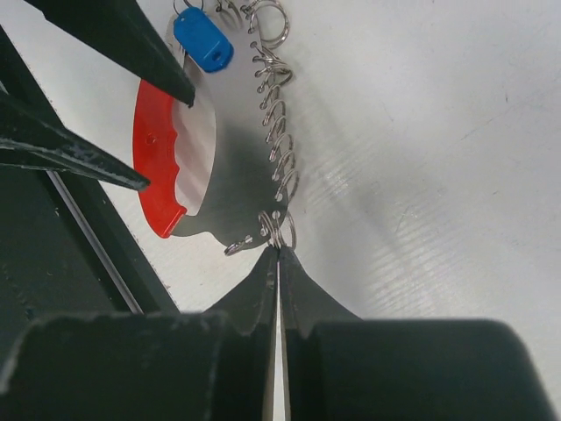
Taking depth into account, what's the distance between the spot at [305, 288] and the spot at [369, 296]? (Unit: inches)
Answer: The distance is about 4.3 inches.
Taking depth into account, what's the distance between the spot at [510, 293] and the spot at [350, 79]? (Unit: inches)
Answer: The distance is about 5.7 inches.
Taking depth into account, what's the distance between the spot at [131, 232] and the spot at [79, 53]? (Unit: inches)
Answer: The distance is about 4.9 inches.
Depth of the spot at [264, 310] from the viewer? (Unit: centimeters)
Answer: Depth: 8.1 centimeters.
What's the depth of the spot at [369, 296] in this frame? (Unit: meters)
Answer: The spot at [369, 296] sits about 0.194 meters away.
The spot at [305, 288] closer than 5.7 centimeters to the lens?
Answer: No.
